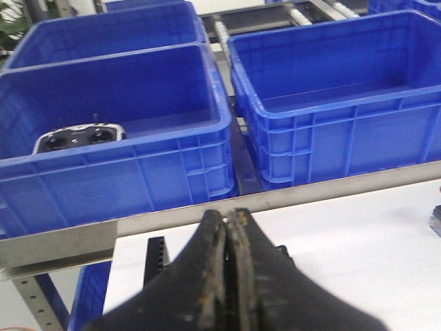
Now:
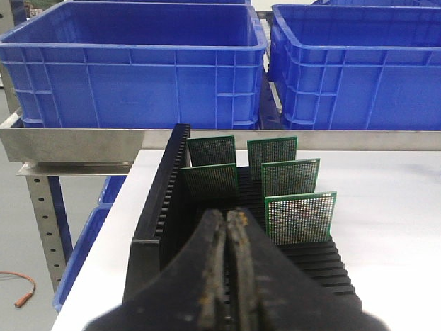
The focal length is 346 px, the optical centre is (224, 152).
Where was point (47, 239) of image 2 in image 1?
[40, 315]
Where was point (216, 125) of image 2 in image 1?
[192, 199]
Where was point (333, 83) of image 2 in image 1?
[305, 140]
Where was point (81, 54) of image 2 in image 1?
[29, 166]
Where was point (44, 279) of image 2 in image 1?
hidden
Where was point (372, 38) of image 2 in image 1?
[338, 53]
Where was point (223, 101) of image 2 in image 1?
[194, 177]
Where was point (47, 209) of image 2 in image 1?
[34, 290]
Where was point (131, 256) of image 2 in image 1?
out of view
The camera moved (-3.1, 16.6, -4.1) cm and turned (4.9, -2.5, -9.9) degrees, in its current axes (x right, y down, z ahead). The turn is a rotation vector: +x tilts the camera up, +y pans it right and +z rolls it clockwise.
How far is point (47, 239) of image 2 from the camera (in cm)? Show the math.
Match in image 1: (40, 315)
Lens distortion: small
With the camera's turn undone = (40, 315) rotated by (-4.9, 2.5, 9.9) degrees = (24, 314)
Parallax in y = 314 - 239 = 75 px
Pixels from centre = 314 - 152 = 162 px
Depth = (focal length × move down - pixels from centre × move ahead) / parallax = (346 × 16.6 - 162 × (-4.1)) / 75 = (5743.6 - (-664.2)) / 75 = 6407.8 / 75 = 85.4 cm
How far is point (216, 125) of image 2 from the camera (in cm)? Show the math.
Match in image 1: (192, 199)
Lens distortion: small
With the camera's turn undone = (192, 199) rotated by (-4.9, 2.5, 9.9) degrees = (197, 224)
Parallax in y = 224 - 125 = 99 px
Pixels from centre = 224 - 152 = 72 px
Depth = (focal length × move down - pixels from centre × move ahead) / parallax = (346 × 16.6 - 72 × (-4.1)) / 99 = (5743.6 - (-295.2)) / 99 = 6038.8 / 99 = 61.0 cm
